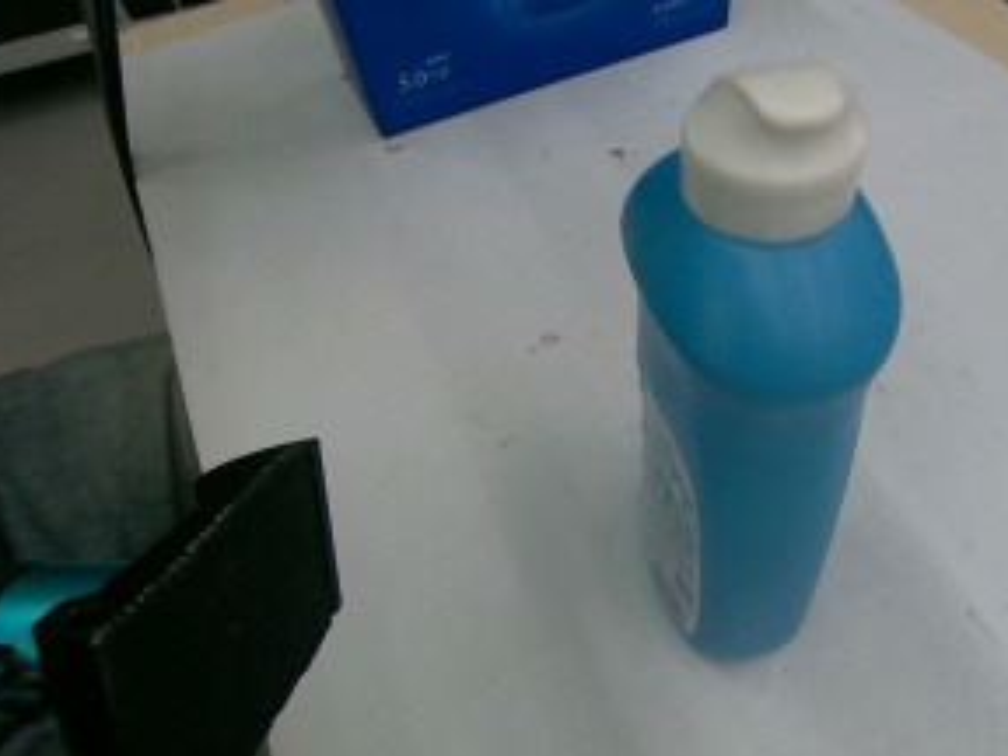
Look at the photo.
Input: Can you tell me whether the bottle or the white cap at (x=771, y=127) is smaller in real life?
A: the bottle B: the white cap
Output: B
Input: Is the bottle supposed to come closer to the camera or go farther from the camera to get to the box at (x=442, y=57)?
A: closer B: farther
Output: B
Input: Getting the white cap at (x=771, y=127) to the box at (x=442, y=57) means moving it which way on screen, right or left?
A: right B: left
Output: B
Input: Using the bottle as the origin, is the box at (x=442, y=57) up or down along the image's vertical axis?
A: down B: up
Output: B
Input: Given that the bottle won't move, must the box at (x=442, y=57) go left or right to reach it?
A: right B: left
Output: A
